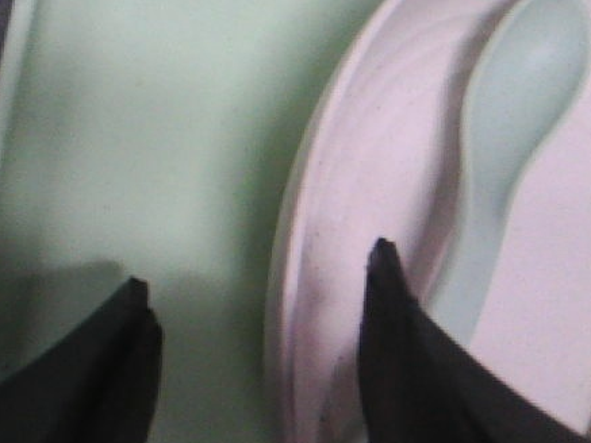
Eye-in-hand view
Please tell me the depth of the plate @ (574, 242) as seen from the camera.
0.221 metres
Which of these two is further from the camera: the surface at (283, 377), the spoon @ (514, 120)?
the spoon @ (514, 120)
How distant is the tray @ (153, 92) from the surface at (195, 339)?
0.052 metres
